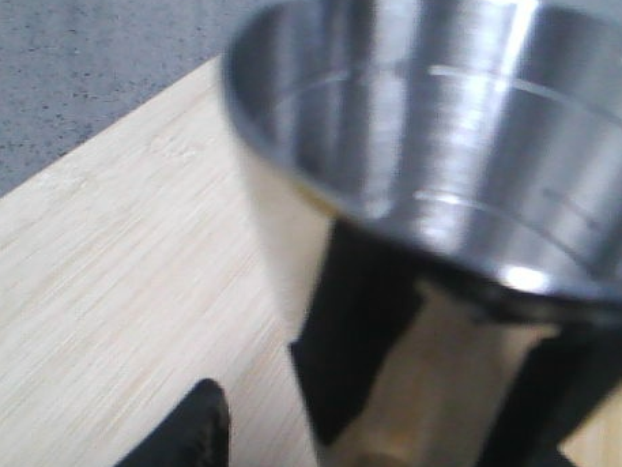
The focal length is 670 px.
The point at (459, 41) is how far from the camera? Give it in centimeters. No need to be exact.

Looks like 8 cm.

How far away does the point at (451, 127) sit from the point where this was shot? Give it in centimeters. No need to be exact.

9 cm.

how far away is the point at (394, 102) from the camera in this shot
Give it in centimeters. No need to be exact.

9 cm or so.

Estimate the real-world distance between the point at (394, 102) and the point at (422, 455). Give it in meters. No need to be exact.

About 0.04 m apart.

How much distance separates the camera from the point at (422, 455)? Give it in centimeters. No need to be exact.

Around 7 cm.

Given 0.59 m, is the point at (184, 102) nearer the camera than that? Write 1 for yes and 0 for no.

1

